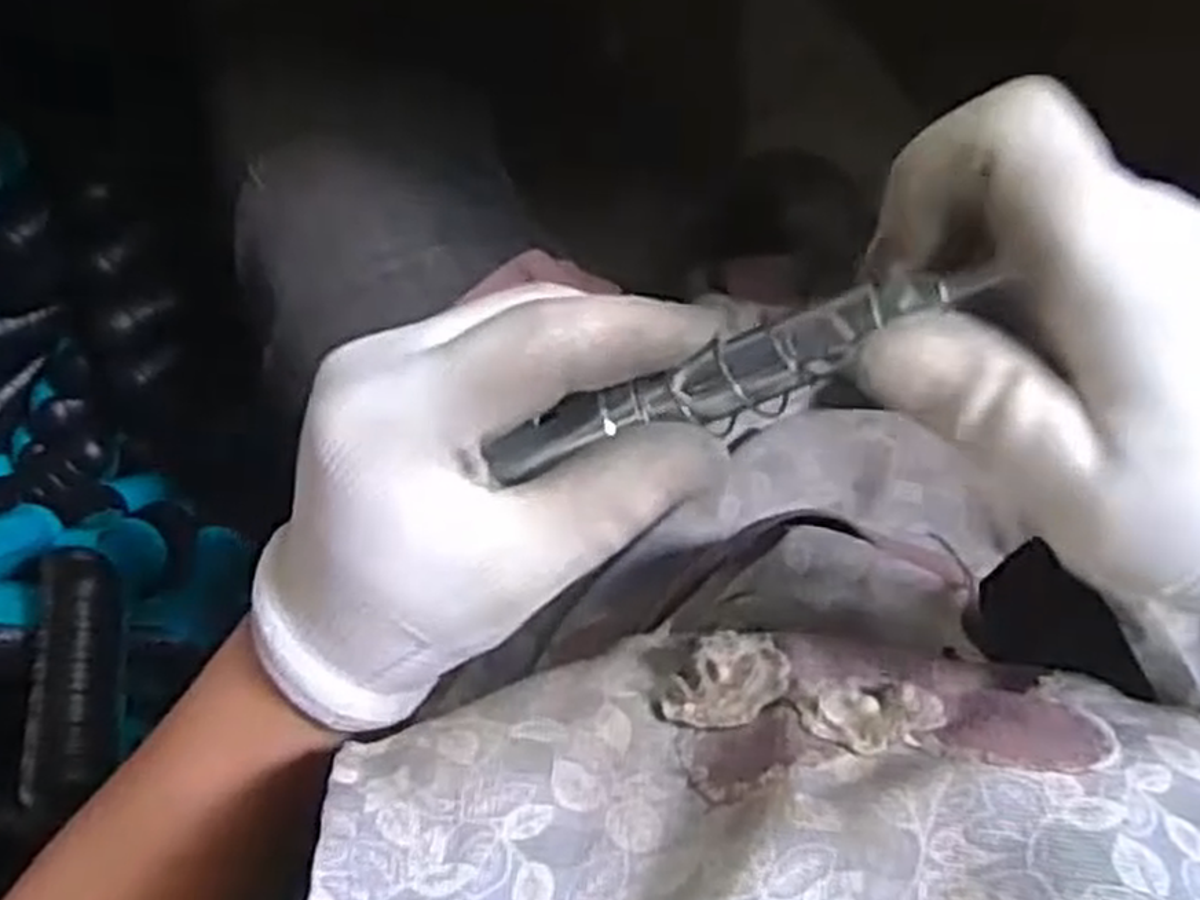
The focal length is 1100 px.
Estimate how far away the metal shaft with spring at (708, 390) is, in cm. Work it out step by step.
Edges: (488, 469), (997, 276)
Actual size ≈ 12.5 cm
Apparent size = sqrt((997 - 488)^2 + (469 - 276)^2) = 544 px
Distance = focal length * actual size / apparent size = 1100 * 12.5 / 544 = 25.3 cm
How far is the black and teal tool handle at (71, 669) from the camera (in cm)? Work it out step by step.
Edges: (80, 546), (53, 826)
Actual size ≈ 11.5 cm
Apparent size = sqrt((80 - 53)^2 + (826 - 546)^2) = 281 px
Distance = focal length * actual size / apparent size = 1100 * 11.5 / 281 = 45.0 cm
